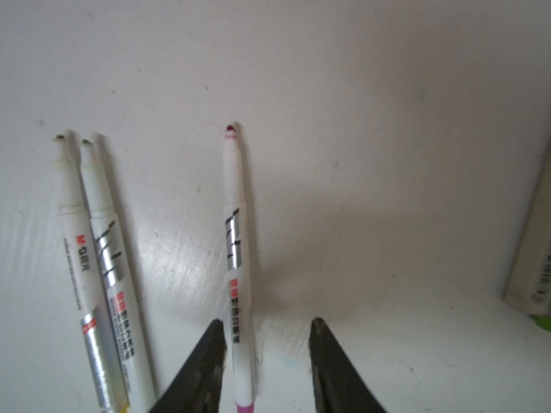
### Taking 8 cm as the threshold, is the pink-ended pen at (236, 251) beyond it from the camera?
Yep

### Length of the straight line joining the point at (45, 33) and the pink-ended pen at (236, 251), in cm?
Roughly 11.7 cm

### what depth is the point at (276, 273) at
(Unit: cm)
Roughly 11.7 cm

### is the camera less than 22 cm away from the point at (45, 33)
Yep

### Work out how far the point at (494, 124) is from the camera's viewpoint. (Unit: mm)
Roughly 118 mm

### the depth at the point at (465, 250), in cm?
Roughly 12.6 cm

